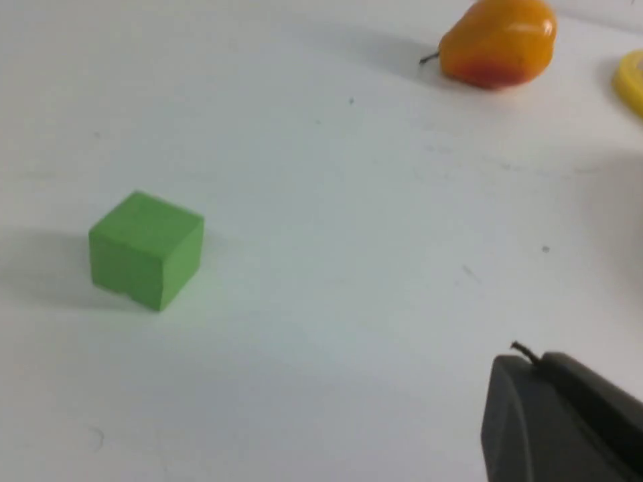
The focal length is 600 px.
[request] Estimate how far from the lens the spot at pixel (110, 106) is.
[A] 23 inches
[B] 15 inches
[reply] B
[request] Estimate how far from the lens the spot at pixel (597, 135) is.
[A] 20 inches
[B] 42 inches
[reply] A
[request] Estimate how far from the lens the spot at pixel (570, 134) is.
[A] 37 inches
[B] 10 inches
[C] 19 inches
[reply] C
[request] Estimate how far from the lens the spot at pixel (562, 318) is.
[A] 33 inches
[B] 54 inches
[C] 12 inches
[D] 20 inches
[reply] C
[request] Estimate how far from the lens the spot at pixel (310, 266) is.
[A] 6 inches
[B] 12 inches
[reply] B
